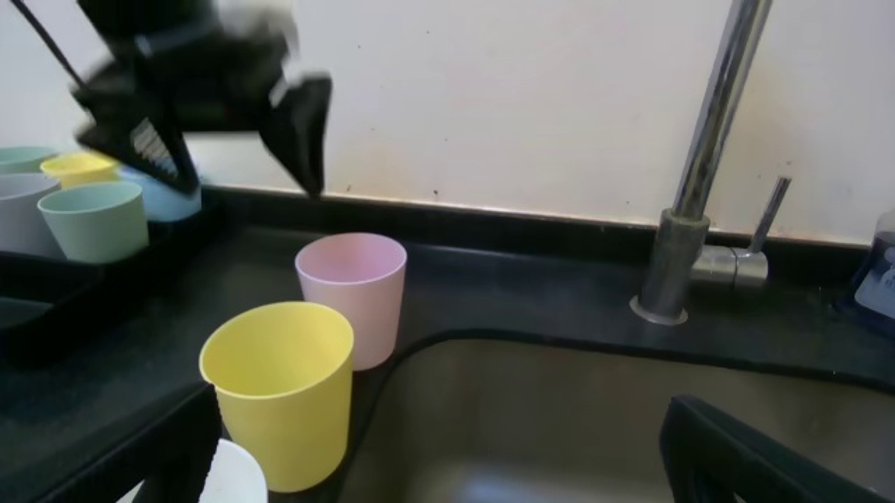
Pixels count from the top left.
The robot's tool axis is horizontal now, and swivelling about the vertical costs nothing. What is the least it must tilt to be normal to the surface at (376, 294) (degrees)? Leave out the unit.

7

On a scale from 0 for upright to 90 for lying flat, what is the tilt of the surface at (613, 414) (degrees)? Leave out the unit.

85

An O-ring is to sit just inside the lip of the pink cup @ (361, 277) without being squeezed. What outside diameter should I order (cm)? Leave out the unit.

7

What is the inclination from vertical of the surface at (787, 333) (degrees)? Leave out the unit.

90

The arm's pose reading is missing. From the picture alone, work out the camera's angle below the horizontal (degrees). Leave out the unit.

29

